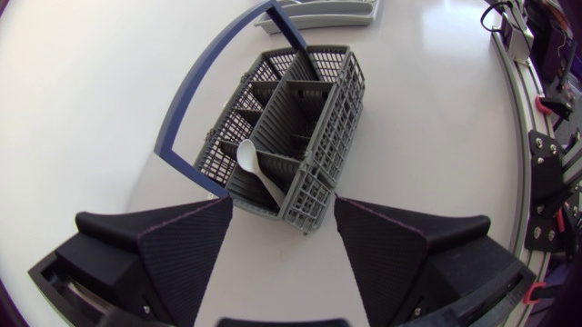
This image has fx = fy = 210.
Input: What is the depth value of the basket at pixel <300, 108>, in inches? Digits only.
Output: 11.3
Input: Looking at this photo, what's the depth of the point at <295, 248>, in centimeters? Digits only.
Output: 26.2
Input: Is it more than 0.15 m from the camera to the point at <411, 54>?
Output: Yes
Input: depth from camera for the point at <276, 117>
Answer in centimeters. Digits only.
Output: 25.4
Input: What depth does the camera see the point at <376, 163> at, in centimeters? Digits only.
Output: 26.6
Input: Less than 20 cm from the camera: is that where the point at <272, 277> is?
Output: No
